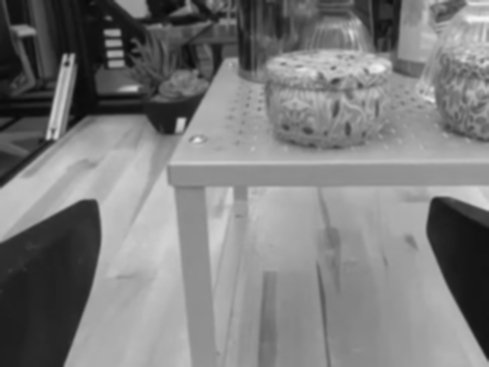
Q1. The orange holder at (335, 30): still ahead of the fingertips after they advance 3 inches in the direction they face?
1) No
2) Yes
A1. 2)

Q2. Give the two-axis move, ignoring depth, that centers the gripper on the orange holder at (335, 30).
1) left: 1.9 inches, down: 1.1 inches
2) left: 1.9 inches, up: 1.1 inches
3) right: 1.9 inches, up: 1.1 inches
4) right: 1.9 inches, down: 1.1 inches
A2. 3)

